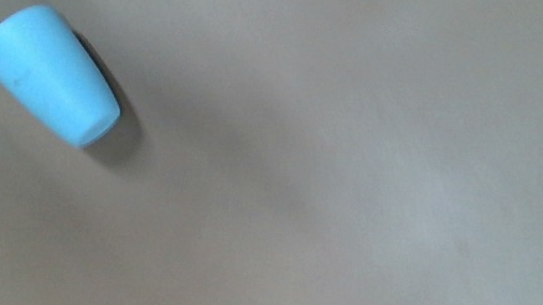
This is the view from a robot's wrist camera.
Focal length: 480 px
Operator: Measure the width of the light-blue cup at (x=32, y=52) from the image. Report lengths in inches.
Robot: 3 inches
